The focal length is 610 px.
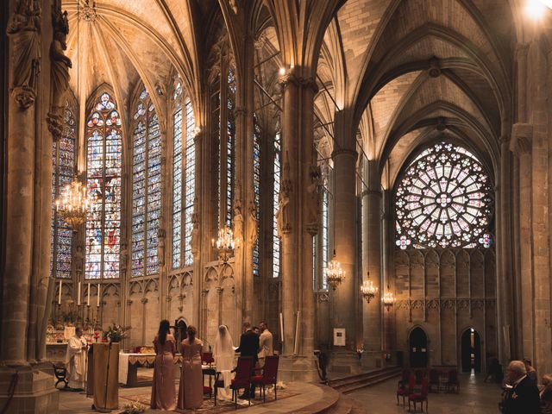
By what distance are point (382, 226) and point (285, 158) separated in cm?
2083

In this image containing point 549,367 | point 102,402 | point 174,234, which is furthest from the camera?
point 174,234

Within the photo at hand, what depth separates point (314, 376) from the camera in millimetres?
18078

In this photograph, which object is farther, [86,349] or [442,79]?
[442,79]

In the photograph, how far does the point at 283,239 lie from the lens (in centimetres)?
1884

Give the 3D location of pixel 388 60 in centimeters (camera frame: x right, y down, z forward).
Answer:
(494, -641, 2694)

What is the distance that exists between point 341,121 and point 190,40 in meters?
7.18

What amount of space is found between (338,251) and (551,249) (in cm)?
1162

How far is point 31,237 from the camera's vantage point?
8.96 m

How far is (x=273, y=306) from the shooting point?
27.0 m

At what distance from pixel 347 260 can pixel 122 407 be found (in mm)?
14438

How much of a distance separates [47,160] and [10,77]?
4.31ft

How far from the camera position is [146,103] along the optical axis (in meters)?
31.4

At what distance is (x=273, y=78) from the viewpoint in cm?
3003

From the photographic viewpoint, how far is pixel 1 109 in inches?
358

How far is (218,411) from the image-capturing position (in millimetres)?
10797

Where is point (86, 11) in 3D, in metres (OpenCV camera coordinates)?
(-8.26, -8.52, 26.78)

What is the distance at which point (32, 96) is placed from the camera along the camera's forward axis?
8.92 meters

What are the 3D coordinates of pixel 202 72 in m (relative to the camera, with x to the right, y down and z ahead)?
(-3.13, -5.73, 26.06)

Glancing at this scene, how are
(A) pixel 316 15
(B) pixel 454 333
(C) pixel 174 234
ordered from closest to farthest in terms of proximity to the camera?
(A) pixel 316 15, (C) pixel 174 234, (B) pixel 454 333

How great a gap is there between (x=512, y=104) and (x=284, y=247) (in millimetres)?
11856

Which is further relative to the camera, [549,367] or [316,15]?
[316,15]

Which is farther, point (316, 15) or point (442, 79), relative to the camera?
point (442, 79)
